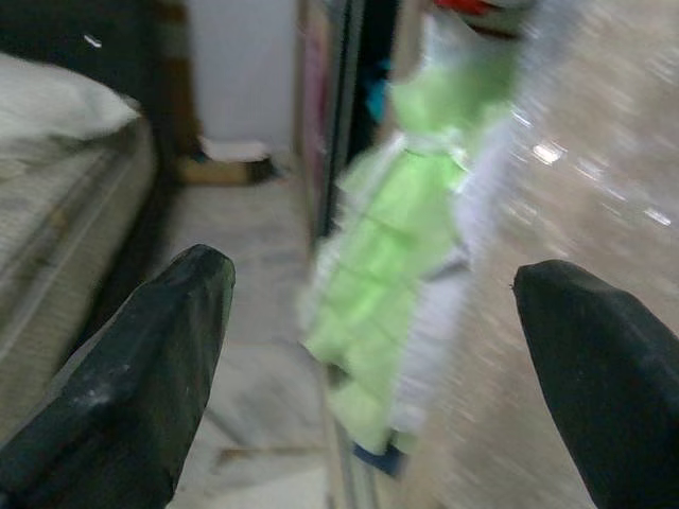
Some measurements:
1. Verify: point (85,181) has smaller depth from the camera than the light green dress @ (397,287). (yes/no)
no
